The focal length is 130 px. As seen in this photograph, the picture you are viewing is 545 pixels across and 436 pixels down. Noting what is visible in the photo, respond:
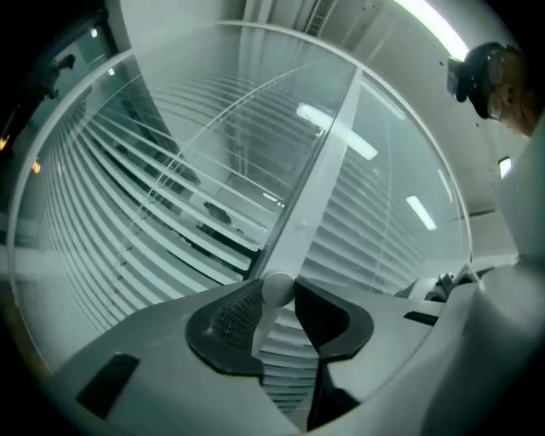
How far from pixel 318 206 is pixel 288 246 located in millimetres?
53

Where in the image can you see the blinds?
[144, 204]

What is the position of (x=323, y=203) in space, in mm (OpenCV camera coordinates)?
(53, -15, 133)

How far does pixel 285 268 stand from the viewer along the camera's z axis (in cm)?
11.2

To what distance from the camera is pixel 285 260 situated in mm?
113

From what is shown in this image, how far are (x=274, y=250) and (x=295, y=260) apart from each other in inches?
0.84

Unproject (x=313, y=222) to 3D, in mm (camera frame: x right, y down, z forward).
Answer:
(40, 5, 126)

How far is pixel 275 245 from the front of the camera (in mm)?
115

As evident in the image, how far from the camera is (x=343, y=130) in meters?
0.168

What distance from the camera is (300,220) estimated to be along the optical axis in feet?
0.404

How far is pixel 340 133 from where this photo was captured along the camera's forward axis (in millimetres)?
164

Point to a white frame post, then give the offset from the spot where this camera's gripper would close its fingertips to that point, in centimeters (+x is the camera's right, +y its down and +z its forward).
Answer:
[322, 174], offset (4.8, -10.3, 3.0)

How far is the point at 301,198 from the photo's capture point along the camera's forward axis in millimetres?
128

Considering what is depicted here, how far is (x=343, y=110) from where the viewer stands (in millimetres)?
185
